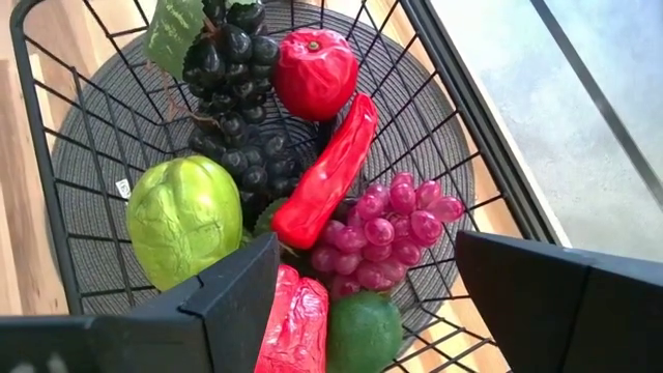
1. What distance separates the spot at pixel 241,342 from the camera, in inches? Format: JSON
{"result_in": 2.9}
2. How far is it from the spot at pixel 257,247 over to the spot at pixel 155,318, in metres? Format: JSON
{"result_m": 0.042}
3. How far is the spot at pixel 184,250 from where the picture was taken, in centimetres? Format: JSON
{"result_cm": 17.8}
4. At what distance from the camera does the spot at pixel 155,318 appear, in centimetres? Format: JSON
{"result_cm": 5.0}
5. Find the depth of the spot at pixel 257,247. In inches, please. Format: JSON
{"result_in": 3.6}
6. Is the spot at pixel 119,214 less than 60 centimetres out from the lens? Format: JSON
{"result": true}
